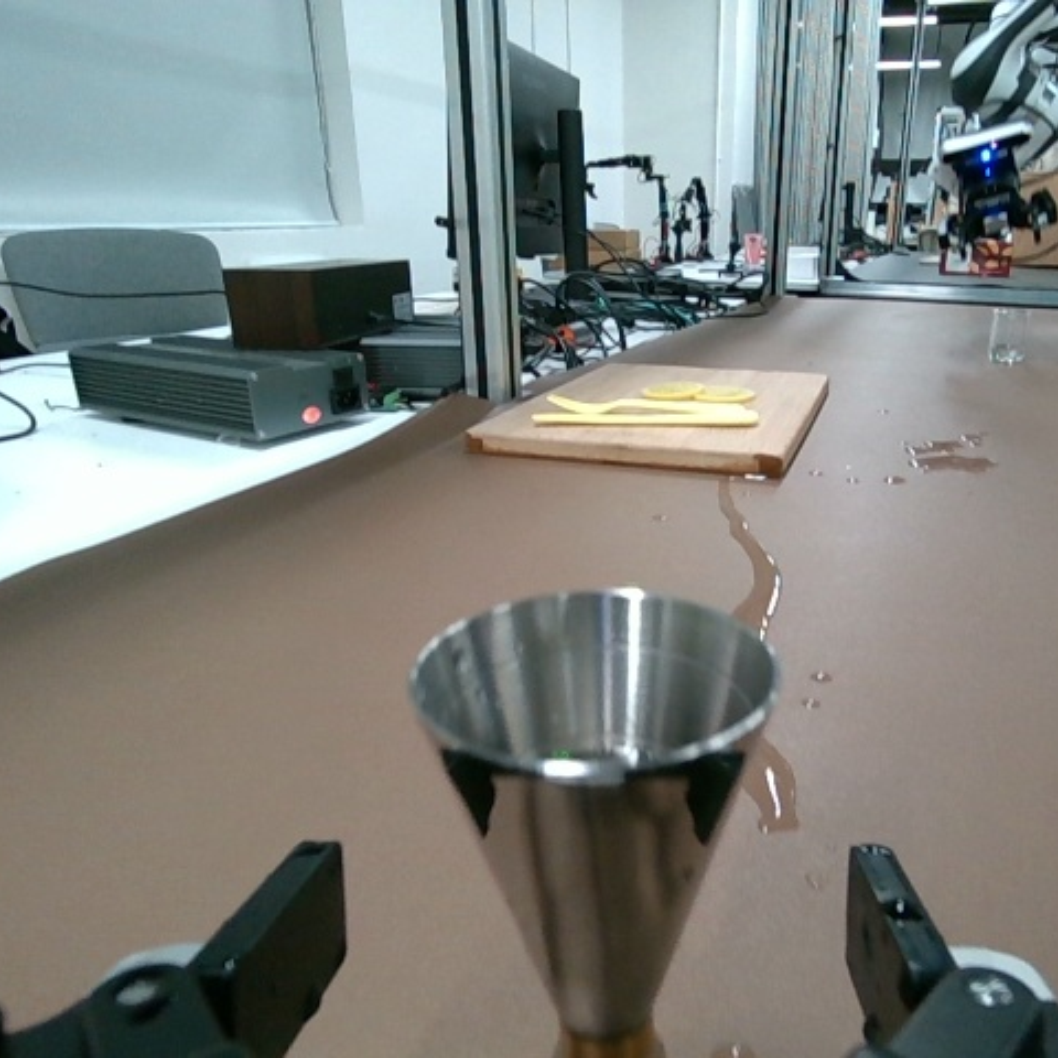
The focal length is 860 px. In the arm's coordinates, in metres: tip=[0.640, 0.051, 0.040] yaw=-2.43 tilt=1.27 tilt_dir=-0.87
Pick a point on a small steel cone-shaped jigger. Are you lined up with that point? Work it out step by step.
Small steel cone-shaped jigger: at (594, 717)
Spot straight below the gripper: (609, 1049)
Error right in the image ≈ 0.002 m
Error up in the image ≈ -0.022 m (as if seen from straight overhead; perspective puts the point's pixel above the landing spot)
Image right, in the arm's axes = (cos(yaw), sin(yaw)) = (cos(-2.43), sin(-2.43)) = (-0.757, -0.653)
Image up, in the arm's axes = (-sin(yaw), cos(yaw)) = (0.653, -0.757)
Move = error right × image right + error up × image up = 0.002 × (-0.757, -0.653) + (-0.022) × (0.653, -0.757) = (-0.016, 0.015) m
Goal = tip + move = (0.640, 0.051) + (-0.016, 0.015) = (0.624, 0.066) m
Length of the move = √((-0.016)² + 0.015²) = 0.022 m
Lined up (within 0.02 m)? 0.022 ≥ 0.02, so no
